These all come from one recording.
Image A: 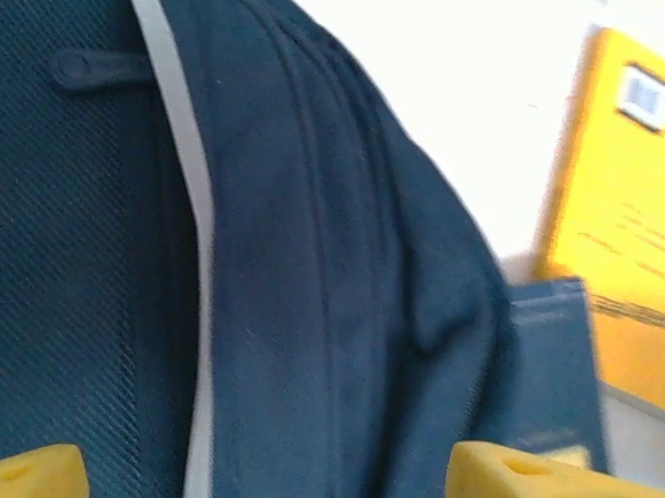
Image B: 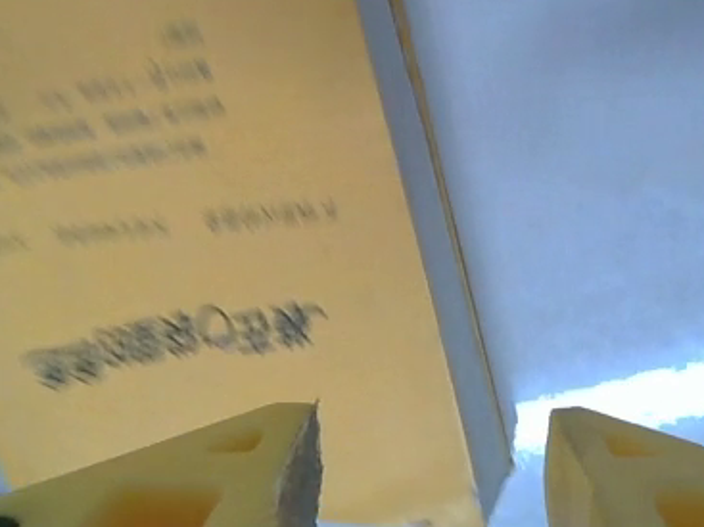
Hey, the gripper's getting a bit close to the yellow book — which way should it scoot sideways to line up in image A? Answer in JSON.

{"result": "right"}

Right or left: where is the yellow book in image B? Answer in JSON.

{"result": "left"}

